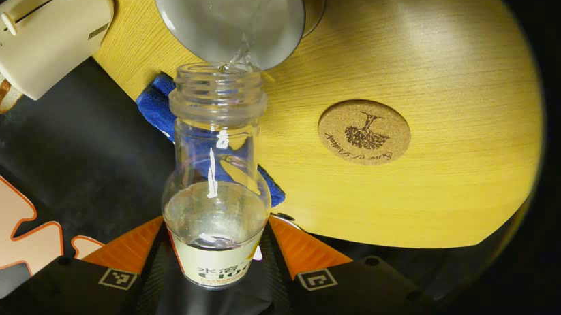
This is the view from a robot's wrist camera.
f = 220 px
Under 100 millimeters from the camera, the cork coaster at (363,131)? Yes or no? No.
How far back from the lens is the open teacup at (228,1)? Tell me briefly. Around 94 millimeters.
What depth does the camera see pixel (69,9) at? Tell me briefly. It's about 88 millimeters away.
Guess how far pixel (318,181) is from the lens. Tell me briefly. Roughly 359 millimeters from the viewpoint.
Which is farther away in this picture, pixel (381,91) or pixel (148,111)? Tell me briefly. Pixel (148,111), I'd say.
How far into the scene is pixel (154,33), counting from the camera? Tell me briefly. About 184 millimeters from the camera.
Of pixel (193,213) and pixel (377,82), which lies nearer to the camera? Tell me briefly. That's pixel (193,213).
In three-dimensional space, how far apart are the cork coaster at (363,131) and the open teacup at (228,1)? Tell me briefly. Around 175 millimeters.
